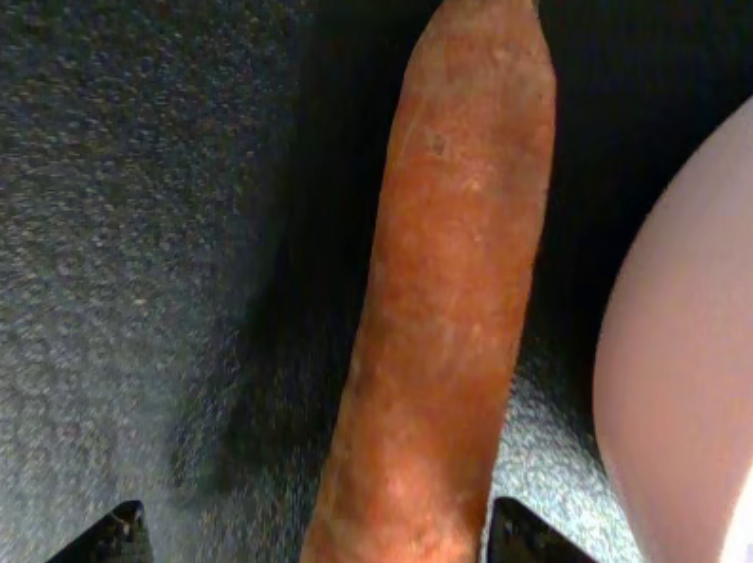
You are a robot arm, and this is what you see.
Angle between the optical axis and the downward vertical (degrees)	21°
